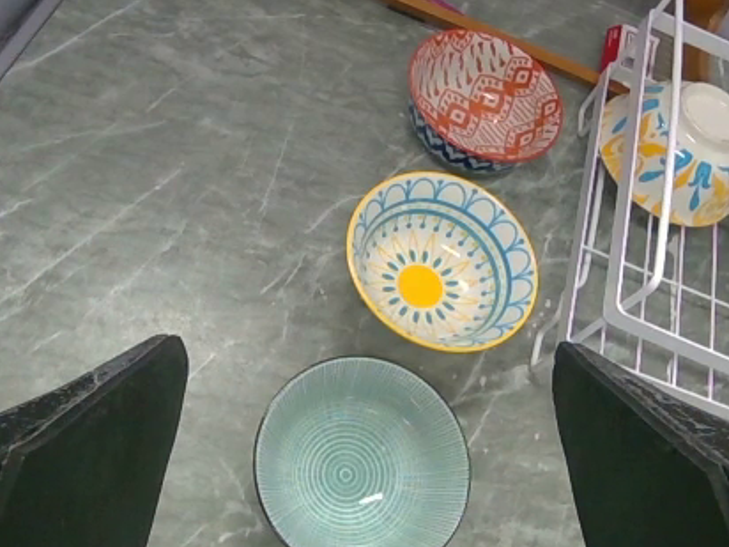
Q: How far am I from the teal bowl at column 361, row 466, measured at the fingertips? Roughly is fine. Answer in a sentence.
A: The fingertips are 10 inches from the teal bowl.
